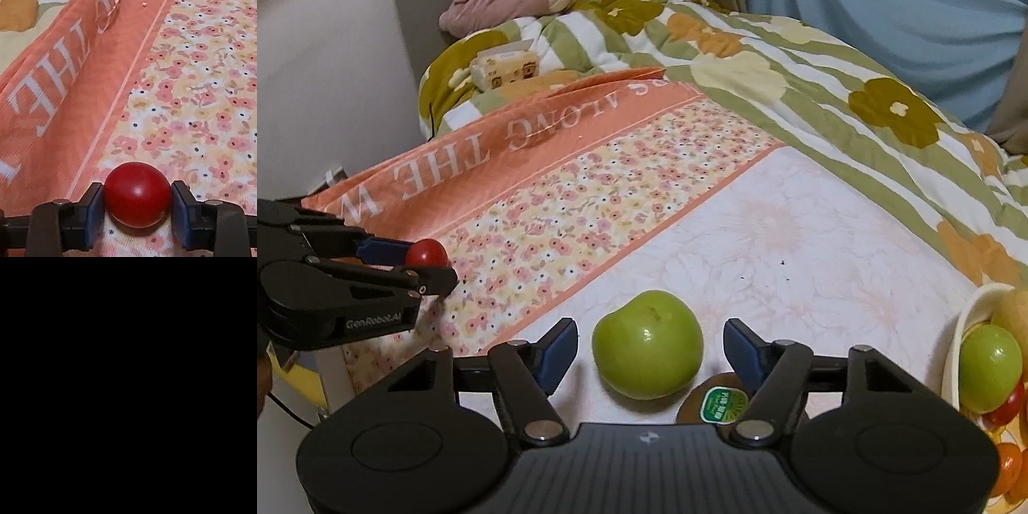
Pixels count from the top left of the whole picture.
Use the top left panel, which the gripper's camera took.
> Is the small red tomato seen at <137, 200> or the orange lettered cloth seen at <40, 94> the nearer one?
The small red tomato is in front.
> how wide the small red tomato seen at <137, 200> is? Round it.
It's about 3 cm across.
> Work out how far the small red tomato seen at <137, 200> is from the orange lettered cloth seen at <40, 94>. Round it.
They're about 7 cm apart.
